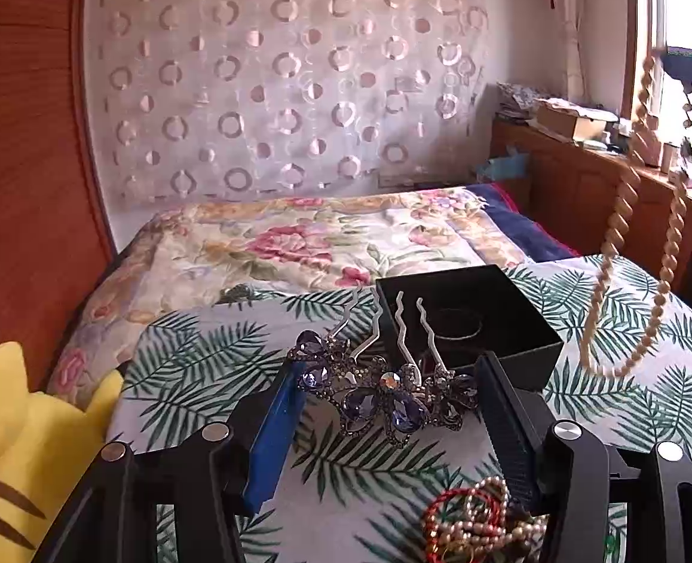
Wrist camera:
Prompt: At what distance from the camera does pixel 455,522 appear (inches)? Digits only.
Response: 7.8

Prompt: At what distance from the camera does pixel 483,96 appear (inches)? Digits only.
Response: 77.3

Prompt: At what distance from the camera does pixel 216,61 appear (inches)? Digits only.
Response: 64.4

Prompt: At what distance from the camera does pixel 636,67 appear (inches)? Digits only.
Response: 48.2

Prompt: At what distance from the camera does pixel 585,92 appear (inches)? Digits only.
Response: 63.9

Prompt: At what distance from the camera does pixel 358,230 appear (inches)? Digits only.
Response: 49.1

